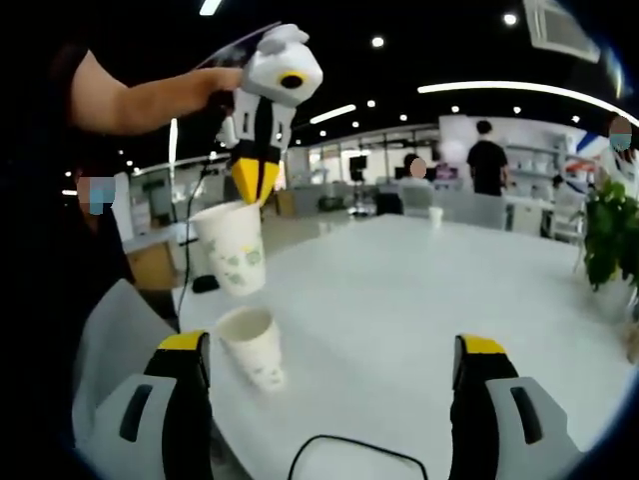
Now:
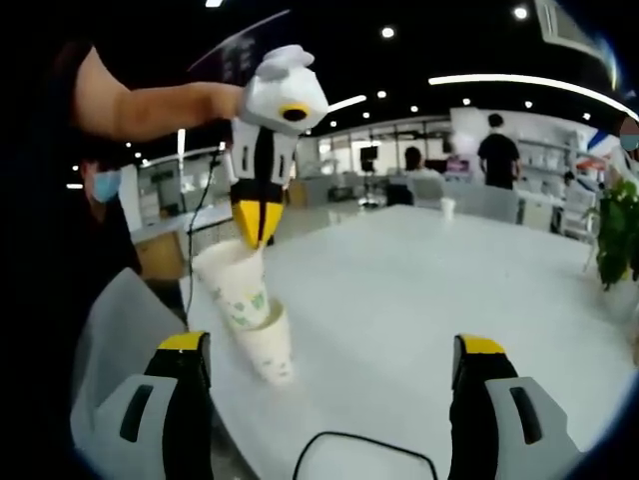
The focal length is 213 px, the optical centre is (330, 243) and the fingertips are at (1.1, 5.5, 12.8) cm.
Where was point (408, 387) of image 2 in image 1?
[402, 390]
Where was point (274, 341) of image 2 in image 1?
[265, 350]
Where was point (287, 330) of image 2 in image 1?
[277, 338]
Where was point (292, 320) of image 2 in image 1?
[282, 328]
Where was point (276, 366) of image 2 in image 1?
[267, 373]
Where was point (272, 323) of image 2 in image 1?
[262, 333]
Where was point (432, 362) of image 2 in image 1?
[425, 366]
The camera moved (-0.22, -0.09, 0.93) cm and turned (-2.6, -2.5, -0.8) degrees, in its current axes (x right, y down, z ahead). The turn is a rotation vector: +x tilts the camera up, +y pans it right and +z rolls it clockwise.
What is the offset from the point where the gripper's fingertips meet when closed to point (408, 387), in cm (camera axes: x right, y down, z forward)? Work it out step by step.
Match in image 1: (402, 390)
Lens distortion: too large to triangulate
Depth by eye ≈ 20.4 cm
Right of the camera ≈ 9.7 cm
Down from the camera ≈ 17.8 cm
From the fingertips = (right, down, depth) - fingertips = (9.7, 17.8, 20.4) - (1.1, 5.5, 12.8) = (8.6, 12.3, 7.6) cm
Is that point where the fingertips would close? no
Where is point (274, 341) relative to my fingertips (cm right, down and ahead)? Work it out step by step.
Match in image 1: (265, 350)
Lens distortion: too large to triangulate
Depth by eye ≈ 20.8 cm
Right of the camera ≈ -6.0 cm
Down from the camera ≈ 10.7 cm
From the fingertips = (right, down, depth) - fingertips = (-6.0, 10.7, 20.8) - (1.1, 5.5, 12.8) = (-7.1, 5.2, 8.0) cm
Is that point where the fingertips would close? no
